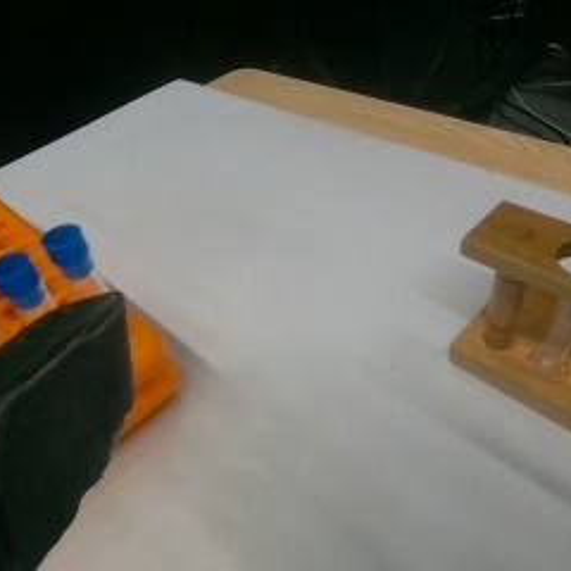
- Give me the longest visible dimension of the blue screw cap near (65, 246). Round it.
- I make the blue screw cap near (65, 246) about 1 inch.
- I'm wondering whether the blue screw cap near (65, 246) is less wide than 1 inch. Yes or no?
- Yes.
